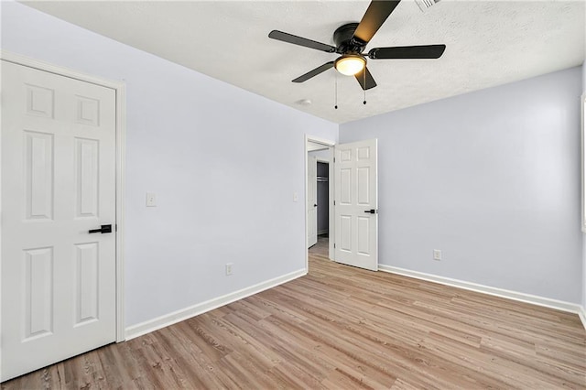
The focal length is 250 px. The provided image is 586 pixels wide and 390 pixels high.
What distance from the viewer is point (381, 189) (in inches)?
161

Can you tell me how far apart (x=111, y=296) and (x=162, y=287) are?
1.33 feet

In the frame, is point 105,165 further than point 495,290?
No

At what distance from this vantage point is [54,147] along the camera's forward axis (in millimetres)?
1844

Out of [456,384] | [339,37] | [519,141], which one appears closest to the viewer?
[456,384]

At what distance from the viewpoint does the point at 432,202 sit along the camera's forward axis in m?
3.56

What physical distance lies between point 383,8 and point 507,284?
3304 millimetres

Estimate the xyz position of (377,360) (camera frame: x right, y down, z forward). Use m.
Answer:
(0.63, 1.23, 1.89)

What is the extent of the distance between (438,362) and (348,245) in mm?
2470

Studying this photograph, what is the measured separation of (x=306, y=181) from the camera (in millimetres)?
3953

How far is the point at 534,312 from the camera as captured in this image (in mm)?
2617

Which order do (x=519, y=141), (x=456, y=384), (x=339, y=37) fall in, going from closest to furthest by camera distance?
1. (x=456, y=384)
2. (x=339, y=37)
3. (x=519, y=141)

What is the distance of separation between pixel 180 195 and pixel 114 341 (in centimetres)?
132

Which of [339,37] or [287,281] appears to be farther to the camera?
[287,281]

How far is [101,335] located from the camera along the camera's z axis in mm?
2037

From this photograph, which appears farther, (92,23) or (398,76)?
(398,76)

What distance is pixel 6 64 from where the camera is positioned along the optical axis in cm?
167

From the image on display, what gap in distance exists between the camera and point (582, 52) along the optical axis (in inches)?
90.7

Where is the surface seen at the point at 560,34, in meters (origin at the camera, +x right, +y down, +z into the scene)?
(2.12, -1.27, 2.01)

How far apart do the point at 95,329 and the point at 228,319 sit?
1.06 meters

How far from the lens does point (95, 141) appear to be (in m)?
2.03

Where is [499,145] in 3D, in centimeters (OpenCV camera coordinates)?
(246, -59, 302)

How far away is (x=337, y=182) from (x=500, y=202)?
7.35ft
